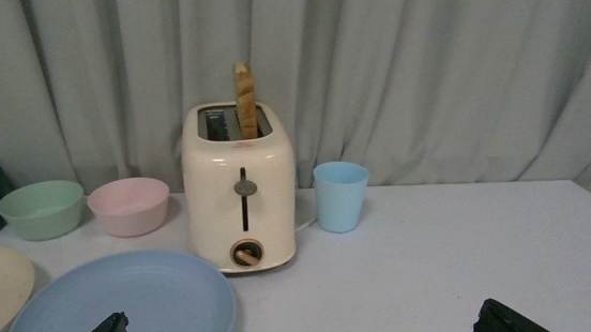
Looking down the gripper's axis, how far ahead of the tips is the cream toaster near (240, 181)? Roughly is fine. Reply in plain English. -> 0.34 m.
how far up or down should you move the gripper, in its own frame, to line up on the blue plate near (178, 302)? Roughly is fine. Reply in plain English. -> It's 0.26 m down in the gripper's frame.
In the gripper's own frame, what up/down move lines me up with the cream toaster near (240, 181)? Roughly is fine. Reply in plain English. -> Move 0.12 m down.
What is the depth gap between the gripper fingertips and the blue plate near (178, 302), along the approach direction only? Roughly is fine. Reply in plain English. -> That'd be 0.30 m.
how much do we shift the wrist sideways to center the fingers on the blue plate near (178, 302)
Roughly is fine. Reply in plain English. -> Looks like 0.09 m to the left.
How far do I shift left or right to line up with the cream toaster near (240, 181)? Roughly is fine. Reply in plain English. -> Best guess: 0.02 m to the left.
